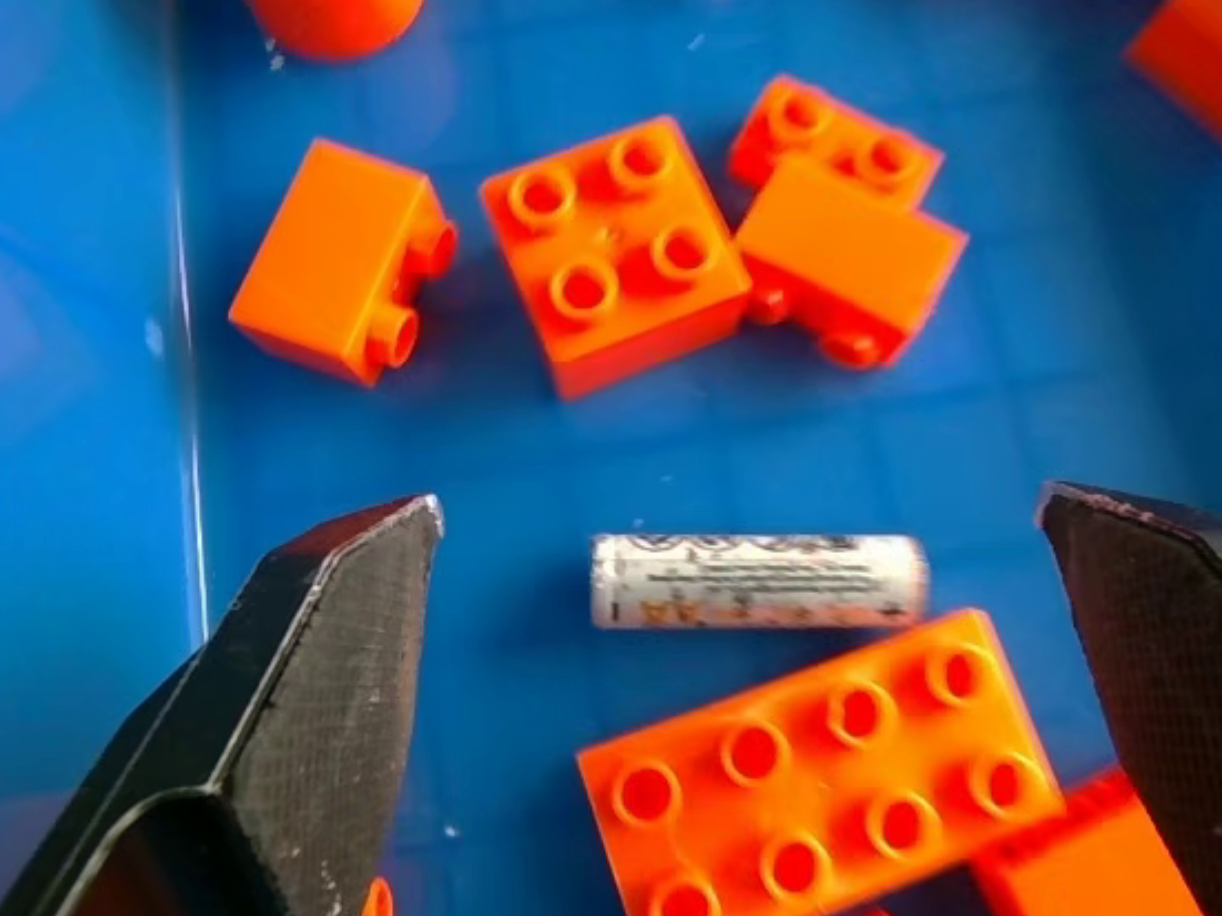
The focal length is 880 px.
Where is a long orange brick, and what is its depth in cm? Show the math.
Location: (823, 777)
Edges: (613, 871), (1028, 713)
Span in the image = sqrt((1028 - 613)^2 + (871 - 713)^2) = 444 px
Physical span: about 6.0 cm
Depth = focal length * physical span / span in the image = 880 * 6.0 / 444 = 11.9 cm
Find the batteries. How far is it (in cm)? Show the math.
Location: (759, 579)
Edges: (591, 582), (928, 582)
Span in the image = 928 - 591 = 337 px
Physical span: about 4.7 cm
Depth = focal length * physical span / span in the image = 880 * 4.7 / 337 = 12.3 cm
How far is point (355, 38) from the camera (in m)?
0.148
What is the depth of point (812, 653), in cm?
13.1
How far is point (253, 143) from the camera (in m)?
0.150
